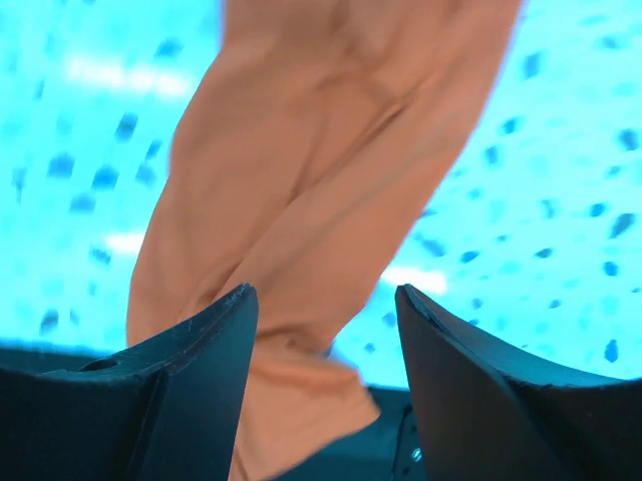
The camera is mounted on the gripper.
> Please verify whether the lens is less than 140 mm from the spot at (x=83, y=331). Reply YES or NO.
NO
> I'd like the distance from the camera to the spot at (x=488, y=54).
Roughly 283 mm from the viewpoint.
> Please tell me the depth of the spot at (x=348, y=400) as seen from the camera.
The spot at (x=348, y=400) sits about 315 mm away.
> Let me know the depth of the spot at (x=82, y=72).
Approximately 277 mm.
